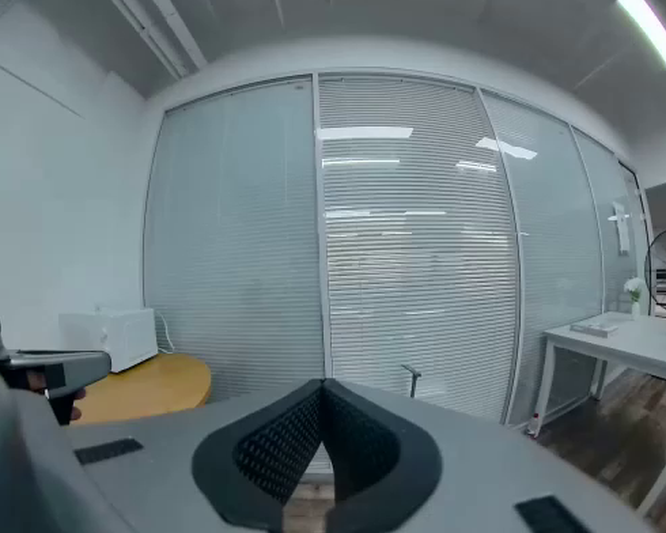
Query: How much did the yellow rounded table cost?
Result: The photo doesn't show what the table cost, so I can't tell.
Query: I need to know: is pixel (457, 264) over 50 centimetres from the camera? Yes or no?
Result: yes
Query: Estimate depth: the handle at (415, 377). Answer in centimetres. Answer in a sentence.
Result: The depth of the handle at (415, 377) is 79 centimetres.
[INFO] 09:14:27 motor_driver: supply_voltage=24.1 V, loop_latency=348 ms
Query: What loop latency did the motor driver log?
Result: The motor driver logged a loop latency of 348 ms.
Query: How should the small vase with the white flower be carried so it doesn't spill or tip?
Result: Upright, with a gentle grip
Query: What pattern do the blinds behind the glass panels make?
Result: Thin horizontal lines
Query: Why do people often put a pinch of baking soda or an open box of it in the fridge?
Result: It helps absorb unpleasant smells from the food stored inside.
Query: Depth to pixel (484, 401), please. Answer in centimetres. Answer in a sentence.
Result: As far as I can tell, pixel (484, 401) is 77 centimetres from the camera.
